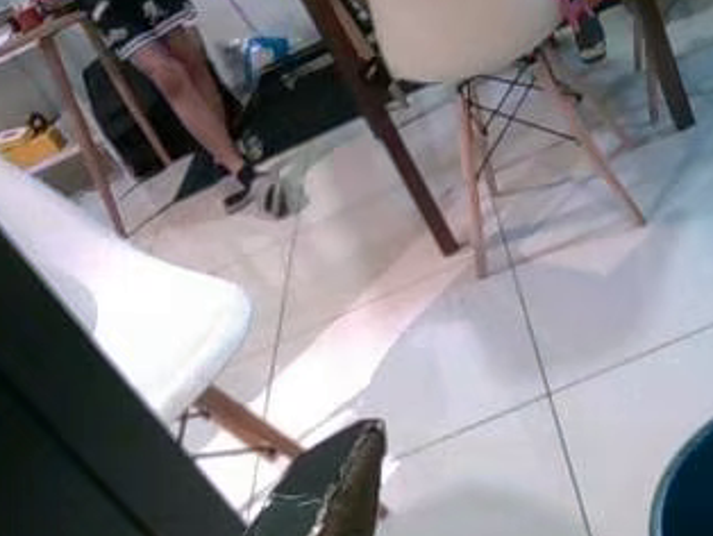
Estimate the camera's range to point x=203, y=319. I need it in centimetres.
It's roughly 119.8 centimetres from the lens.
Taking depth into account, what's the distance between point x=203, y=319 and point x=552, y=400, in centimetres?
About 53.1 centimetres apart.
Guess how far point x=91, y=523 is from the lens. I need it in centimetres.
Depth: 81.4 centimetres.
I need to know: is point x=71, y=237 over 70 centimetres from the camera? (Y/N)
Y
